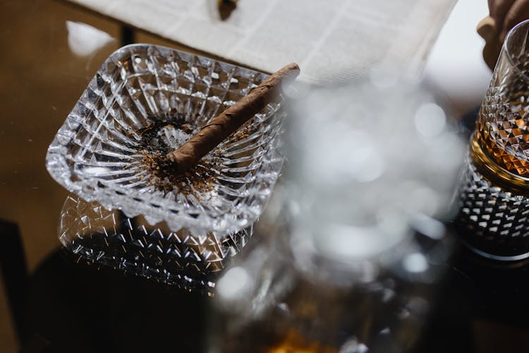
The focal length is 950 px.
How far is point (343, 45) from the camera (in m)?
0.72
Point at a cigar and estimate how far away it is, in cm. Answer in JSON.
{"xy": [229, 121], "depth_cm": 59.6}
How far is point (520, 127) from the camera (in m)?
0.61
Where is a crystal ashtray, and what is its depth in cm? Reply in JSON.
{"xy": [175, 116], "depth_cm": 63.9}
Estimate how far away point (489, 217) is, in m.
0.61
